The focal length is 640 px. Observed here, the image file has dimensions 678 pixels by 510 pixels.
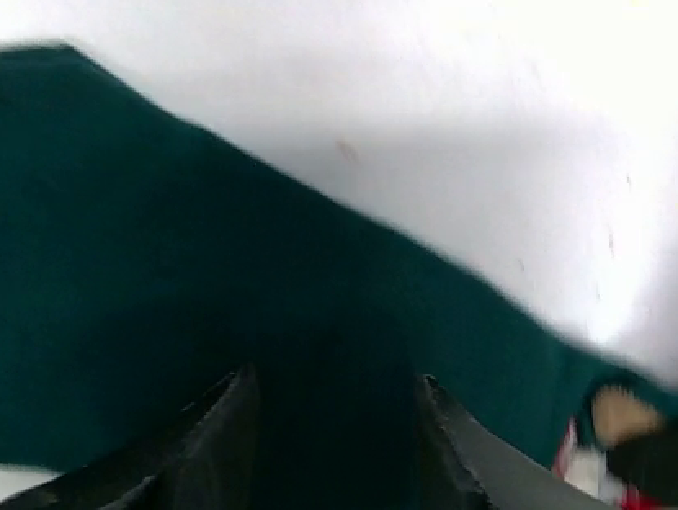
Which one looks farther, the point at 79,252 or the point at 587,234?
the point at 587,234

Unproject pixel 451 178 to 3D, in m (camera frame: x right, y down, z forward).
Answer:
(0.031, -0.020, 0.176)

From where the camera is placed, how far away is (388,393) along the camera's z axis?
17.6 centimetres

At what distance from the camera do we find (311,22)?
0.513 feet

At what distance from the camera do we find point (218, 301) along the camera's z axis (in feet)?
0.51

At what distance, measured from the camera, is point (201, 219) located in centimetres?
15.2

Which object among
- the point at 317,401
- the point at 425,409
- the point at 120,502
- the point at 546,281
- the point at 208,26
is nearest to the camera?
the point at 120,502

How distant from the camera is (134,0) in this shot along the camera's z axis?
0.461ft

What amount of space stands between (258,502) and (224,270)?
62 mm

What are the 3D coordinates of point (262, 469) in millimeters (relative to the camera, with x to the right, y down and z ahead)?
(-20, 56, 163)

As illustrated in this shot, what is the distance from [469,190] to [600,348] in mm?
73

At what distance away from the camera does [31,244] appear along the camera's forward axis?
0.453ft

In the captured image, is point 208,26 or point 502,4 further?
point 502,4

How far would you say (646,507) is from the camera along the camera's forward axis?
17.9 centimetres

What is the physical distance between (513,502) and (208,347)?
98 millimetres

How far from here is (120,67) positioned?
14.0 centimetres

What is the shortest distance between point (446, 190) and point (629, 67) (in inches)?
2.99

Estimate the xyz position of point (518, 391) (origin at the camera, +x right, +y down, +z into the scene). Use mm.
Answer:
(54, 41, 188)

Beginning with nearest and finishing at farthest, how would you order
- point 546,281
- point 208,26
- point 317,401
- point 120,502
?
point 120,502 < point 208,26 < point 317,401 < point 546,281

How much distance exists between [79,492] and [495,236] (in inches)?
5.33

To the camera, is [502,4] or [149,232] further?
[502,4]

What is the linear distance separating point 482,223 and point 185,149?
8.3 centimetres

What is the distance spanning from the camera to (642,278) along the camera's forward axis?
0.21 m
